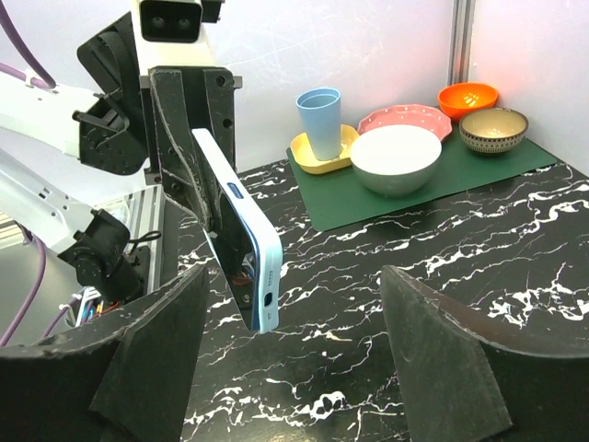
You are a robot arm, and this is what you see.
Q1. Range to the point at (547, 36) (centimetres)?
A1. It's roughly 58.3 centimetres from the lens.

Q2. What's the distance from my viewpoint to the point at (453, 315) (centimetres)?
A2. I'd estimate 9.0 centimetres.

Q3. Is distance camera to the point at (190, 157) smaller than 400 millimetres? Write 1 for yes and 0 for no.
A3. 1

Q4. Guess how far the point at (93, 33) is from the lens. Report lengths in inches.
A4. I'd estimate 24.3 inches.

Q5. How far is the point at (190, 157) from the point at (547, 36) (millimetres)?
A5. About 638 millimetres apart.

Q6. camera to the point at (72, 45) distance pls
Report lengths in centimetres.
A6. Estimated at 61.9 centimetres.

